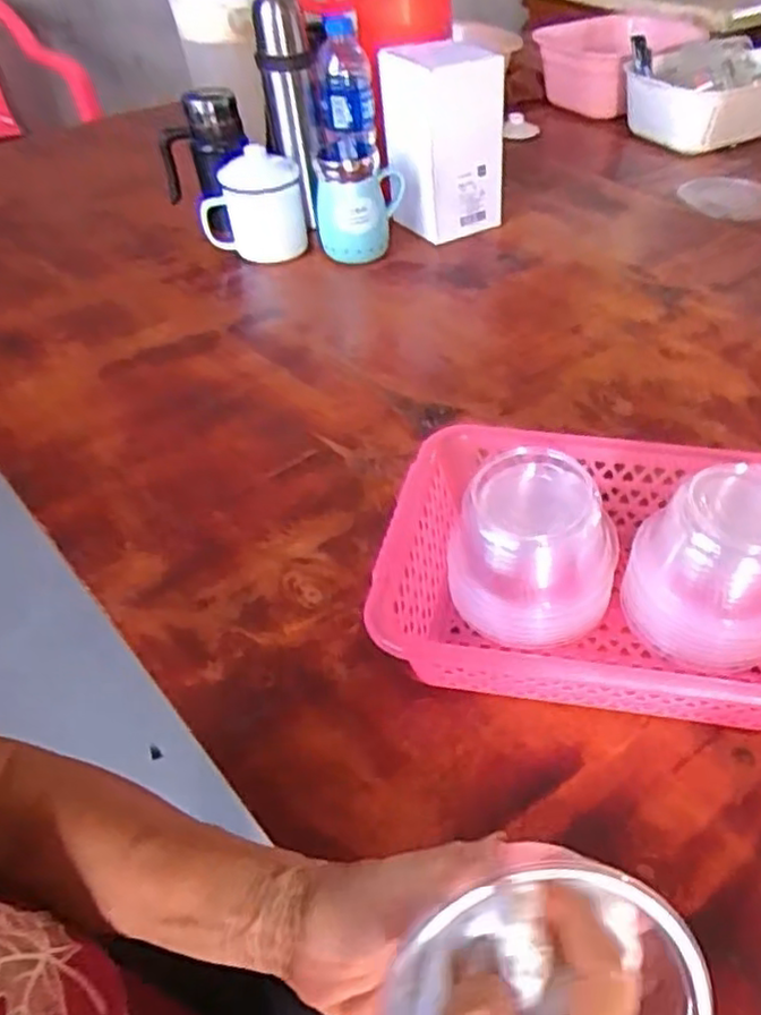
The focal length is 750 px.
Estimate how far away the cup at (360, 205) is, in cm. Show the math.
Opposite edges: (367, 159), (367, 265)
Actual span ≈ 13.2 cm
Span in pixels = 265 - 159 = 106 px
Depth = focal length × actual span / span in pixels = 750 × 13.2 / 106 = 93.4 cm
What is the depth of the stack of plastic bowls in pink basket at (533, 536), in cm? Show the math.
Opposite edges: (532, 448), (532, 650)
Actual span ≈ 13.9 cm
Span in pixels = 650 - 448 = 202 px
Depth = focal length × actual span / span in pixels = 750 × 13.9 / 202 = 51.6 cm
